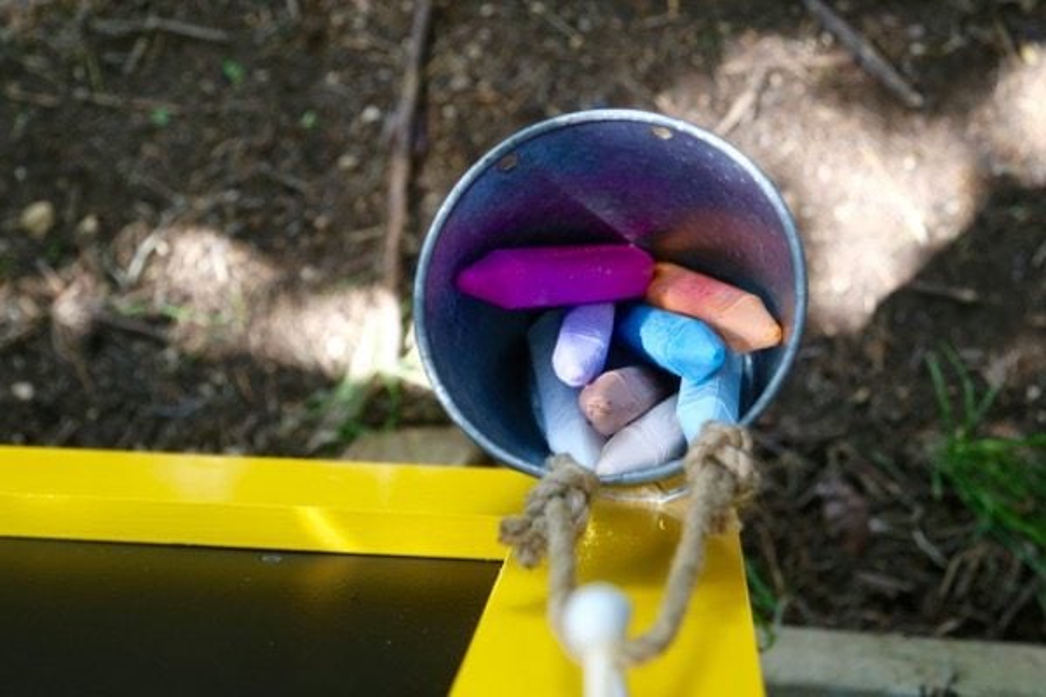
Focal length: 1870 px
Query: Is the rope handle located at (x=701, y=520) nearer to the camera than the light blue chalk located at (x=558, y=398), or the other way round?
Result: The rope handle, it seems.
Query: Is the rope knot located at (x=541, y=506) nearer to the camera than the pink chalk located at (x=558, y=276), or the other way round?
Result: The rope knot, it seems.
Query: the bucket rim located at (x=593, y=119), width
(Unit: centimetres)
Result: Maybe 14 centimetres.
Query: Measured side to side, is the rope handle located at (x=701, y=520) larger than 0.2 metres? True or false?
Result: False
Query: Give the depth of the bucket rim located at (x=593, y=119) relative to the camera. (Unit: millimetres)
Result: 733 millimetres from the camera.
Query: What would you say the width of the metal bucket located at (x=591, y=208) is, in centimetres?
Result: 16 centimetres
